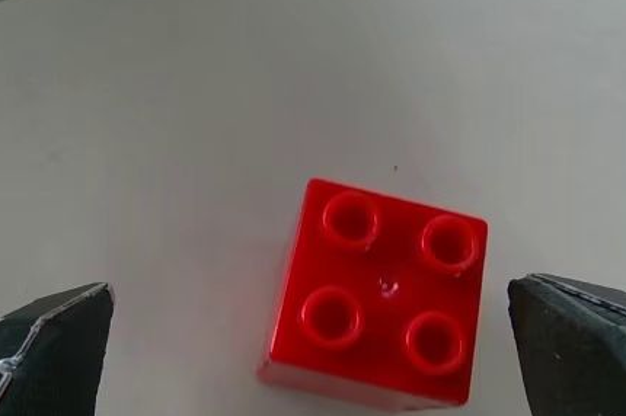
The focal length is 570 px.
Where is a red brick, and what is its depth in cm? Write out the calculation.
Pixel: (377, 296)
Edges: (286, 279), (477, 325)
Size in the image = √((477 - 286)² + (325 - 279)²) = 196 px
Real size ≈ 3.2 cm
Depth = focal length · real size / size in the image = 570 · 3.2 / 196 = 9.3 cm
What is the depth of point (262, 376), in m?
0.110
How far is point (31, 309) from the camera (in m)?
0.081
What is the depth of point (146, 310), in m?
0.116
